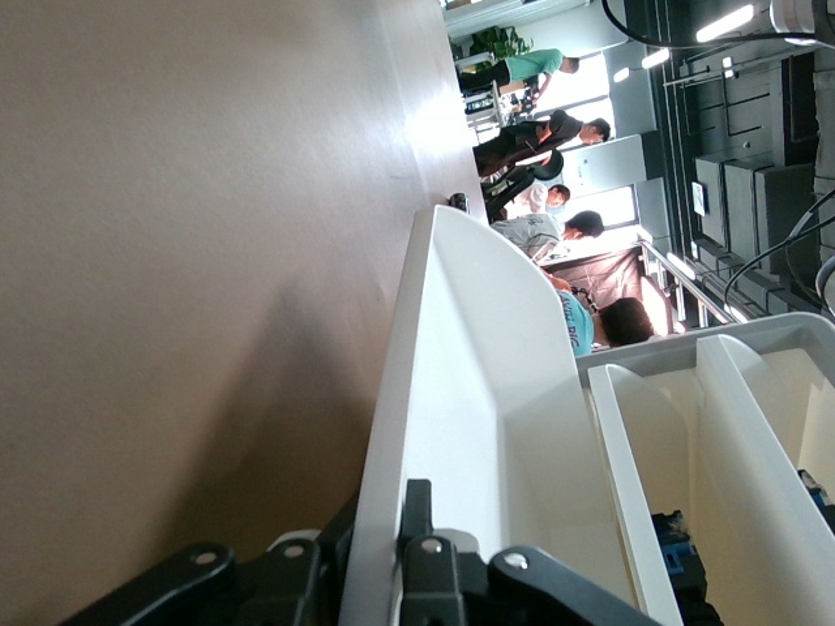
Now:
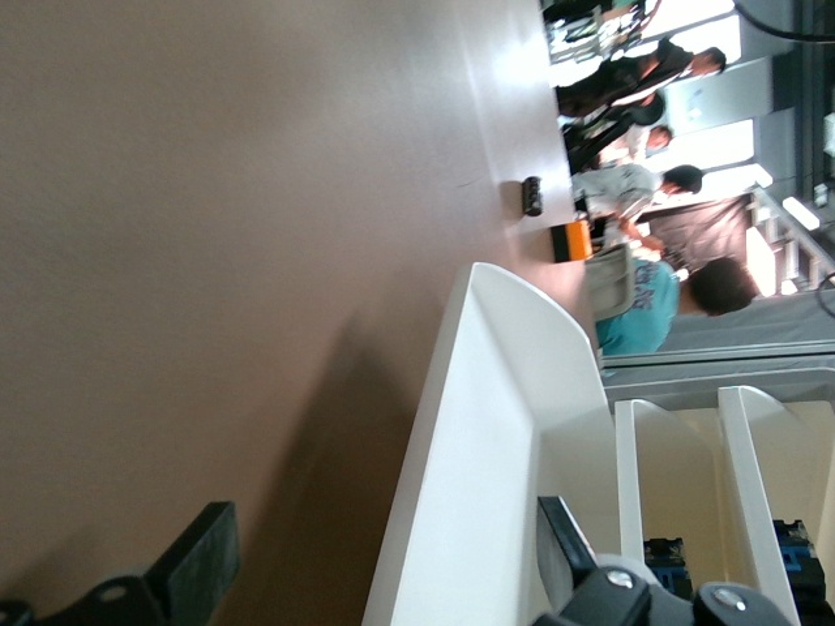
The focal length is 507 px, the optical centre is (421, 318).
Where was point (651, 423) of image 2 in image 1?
[628, 389]
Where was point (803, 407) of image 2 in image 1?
[777, 358]
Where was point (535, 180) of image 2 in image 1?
[461, 196]
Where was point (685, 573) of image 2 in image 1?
[691, 547]
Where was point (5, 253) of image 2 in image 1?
out of view
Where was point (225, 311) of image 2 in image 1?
[119, 204]
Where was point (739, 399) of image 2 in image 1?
[722, 347]
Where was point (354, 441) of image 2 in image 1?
[293, 418]
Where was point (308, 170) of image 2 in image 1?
[232, 88]
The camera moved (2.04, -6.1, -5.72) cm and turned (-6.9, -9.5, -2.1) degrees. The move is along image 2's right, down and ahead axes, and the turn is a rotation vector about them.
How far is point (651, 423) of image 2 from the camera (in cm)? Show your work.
Match in image 1: (628, 389)
Lens distortion: small
With the camera's turn undone = (628, 389) rotated by (6.9, 9.5, 2.1) degrees = (729, 341)
Disparity in y = 341 - 423 = -82 px
Pixels from centre = 341 - 318 = 23 px
Depth = (focal length * move down - pixels from centre * move ahead) / disparity = (507 * (-6.1) - 23 * (-5.72)) / (-82) = (-3092.7 - (-131.56)) / (-82) = -2961.14 / (-82) = 36.1 cm
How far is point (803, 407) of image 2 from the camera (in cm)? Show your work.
Match in image 1: (777, 358)
Lens distortion: small
With the camera's turn undone = (777, 358) rotated by (6.9, 9.5, 2.1) degrees = (918, 315)
Disparity in x = 918 - 803 = 115 px
Pixels from centre = 918 - 421 = 497 px
Depth = (focal length * move right - pixels from centre * move ahead) / disparity = (507 * 2.04 - 497 * (-5.72)) / 115 = (1034.28 - (-2842.84)) / 115 = 3877.12 / 115 = 33.7 cm
